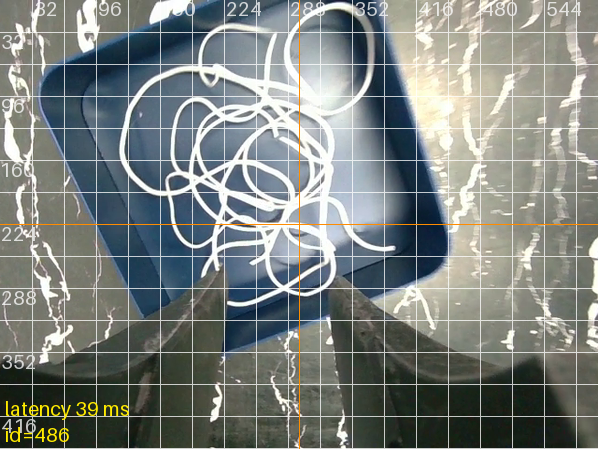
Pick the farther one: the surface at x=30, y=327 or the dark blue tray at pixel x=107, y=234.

surface at x=30, y=327

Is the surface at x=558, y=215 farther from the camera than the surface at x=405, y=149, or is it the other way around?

surface at x=558, y=215

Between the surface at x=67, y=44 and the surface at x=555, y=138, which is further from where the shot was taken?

surface at x=555, y=138

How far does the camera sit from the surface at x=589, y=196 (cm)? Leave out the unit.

30.2

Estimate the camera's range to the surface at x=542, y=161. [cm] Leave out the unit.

29.3

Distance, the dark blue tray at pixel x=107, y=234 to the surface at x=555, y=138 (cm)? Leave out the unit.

30.4

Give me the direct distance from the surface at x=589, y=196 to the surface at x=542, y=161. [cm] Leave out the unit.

4.7

